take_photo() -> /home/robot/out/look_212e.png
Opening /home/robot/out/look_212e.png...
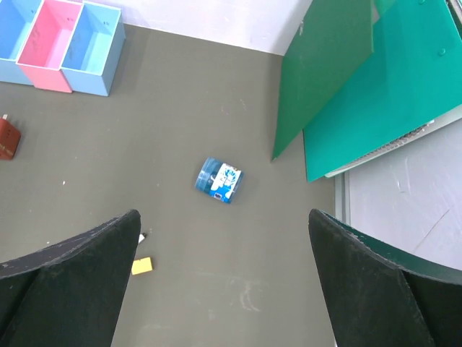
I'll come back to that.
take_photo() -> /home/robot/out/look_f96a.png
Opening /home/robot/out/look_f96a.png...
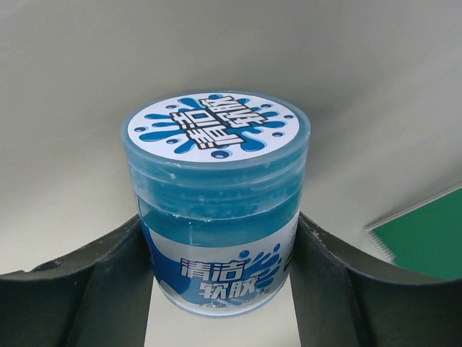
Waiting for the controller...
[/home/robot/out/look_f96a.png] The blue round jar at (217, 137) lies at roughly 3.6 inches from the camera.
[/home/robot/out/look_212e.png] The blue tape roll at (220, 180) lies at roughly 19.3 inches from the camera.
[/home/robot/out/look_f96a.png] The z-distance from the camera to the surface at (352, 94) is 5.6 inches.
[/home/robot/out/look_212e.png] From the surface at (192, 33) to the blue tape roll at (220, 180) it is 15.4 inches.
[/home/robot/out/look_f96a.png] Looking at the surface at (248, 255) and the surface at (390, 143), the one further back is the surface at (390, 143).
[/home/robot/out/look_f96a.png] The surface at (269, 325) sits 9.4 inches from the camera.
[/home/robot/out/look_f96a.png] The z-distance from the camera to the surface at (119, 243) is 3.8 inches.
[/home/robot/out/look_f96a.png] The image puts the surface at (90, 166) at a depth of 5.2 inches.
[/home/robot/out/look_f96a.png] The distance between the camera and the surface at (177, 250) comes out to 3.8 inches.
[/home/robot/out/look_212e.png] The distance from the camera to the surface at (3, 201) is 19.0 inches.
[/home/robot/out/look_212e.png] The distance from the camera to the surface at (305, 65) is 19.2 inches.
